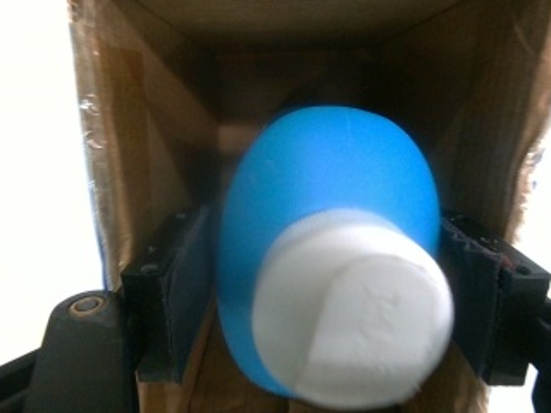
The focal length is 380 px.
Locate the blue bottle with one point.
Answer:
[328,214]

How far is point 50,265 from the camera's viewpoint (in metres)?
0.29

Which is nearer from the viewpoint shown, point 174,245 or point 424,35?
point 174,245

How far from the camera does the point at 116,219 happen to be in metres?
0.09

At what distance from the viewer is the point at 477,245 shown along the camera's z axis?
0.07 m

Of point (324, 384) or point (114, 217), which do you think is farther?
point (114, 217)

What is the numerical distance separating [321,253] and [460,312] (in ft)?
0.13

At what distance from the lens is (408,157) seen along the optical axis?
8.3 centimetres

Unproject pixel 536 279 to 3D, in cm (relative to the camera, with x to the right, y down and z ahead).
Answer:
(4.7, 1.3, 6.6)

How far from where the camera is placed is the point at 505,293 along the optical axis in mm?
68

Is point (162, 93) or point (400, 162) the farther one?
point (162, 93)

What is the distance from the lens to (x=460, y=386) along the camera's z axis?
0.09 meters

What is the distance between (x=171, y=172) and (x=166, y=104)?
1.08 inches

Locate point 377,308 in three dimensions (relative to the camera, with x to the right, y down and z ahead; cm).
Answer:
(1.7, 1.7, 6.1)

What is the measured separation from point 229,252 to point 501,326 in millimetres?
55

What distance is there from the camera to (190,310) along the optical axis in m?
0.08

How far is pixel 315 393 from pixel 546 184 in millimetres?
265

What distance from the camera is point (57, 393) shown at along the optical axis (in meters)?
0.05
